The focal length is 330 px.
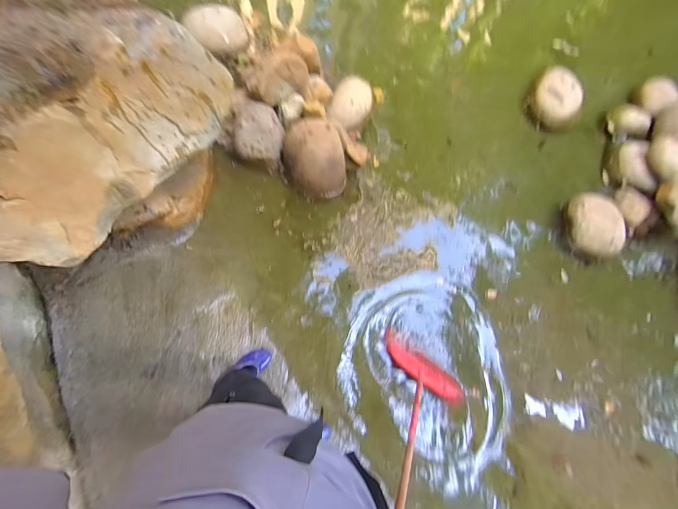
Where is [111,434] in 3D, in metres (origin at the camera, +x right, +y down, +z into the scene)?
(-0.731, 0.579, 1.055)

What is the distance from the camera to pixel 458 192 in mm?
1941

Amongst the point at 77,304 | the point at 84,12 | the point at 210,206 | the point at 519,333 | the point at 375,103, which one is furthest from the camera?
the point at 375,103

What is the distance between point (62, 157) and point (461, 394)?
1.52 metres

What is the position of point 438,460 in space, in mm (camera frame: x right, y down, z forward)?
(373, 770, 1223)

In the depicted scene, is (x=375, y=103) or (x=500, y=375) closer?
(x=500, y=375)

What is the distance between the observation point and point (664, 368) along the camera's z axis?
1.50 m

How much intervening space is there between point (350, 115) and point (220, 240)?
2.931ft

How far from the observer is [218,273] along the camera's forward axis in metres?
1.38

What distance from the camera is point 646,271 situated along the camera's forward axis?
5.304ft

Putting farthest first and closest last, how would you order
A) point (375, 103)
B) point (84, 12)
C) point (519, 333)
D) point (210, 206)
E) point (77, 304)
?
1. point (375, 103)
2. point (210, 206)
3. point (519, 333)
4. point (77, 304)
5. point (84, 12)

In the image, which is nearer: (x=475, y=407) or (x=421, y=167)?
(x=475, y=407)

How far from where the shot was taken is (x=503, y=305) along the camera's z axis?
143.3 cm

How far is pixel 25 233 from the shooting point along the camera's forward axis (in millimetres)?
879

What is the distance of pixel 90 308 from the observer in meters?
1.20

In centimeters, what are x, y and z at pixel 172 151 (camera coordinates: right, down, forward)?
(-57.4, -35.4, 112.8)

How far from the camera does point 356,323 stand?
1367mm

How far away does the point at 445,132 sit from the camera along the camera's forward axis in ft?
5.65

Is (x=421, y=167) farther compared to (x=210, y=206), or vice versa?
(x=421, y=167)

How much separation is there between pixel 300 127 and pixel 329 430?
1.26 metres

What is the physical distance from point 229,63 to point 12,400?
171.2 cm

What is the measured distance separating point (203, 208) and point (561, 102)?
1.85 metres

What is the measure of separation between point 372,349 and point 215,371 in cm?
61.0
